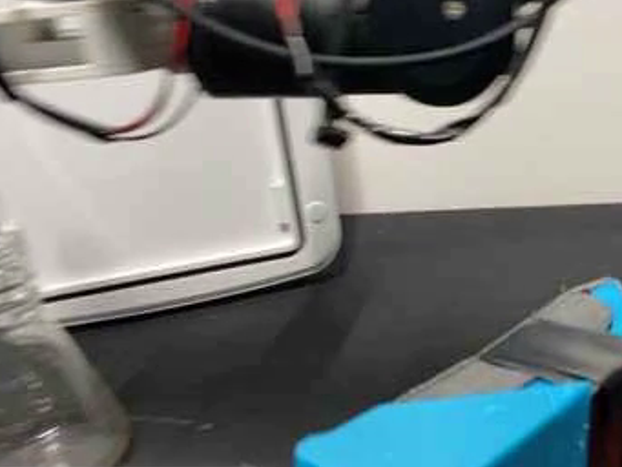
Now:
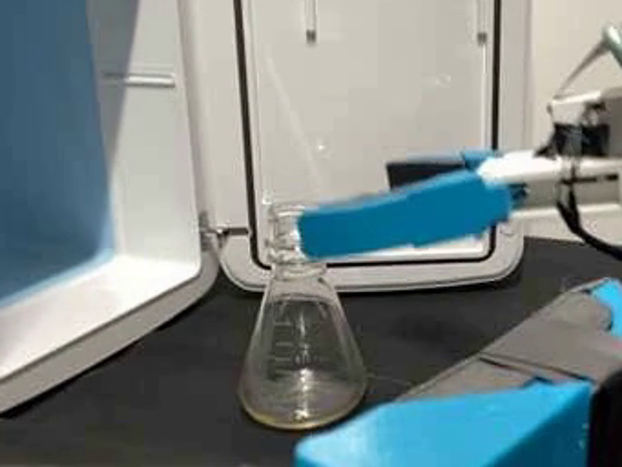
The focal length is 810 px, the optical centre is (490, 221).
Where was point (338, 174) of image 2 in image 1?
[97, 180]
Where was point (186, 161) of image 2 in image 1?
out of view
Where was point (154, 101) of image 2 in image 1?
out of view
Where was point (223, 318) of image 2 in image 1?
out of view
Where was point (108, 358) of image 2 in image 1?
out of view
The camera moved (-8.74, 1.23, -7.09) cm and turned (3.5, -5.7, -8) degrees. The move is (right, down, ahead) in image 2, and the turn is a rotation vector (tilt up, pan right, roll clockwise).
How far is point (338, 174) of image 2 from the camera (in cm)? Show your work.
Same point in image 1: (97, 180)
Lens distortion: too large to triangulate
Depth by eye ≈ 67.8 cm
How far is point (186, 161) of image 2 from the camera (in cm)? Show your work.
Same point in image 1: out of view, so can't triangulate
Depth by eye ≈ 64.5 cm
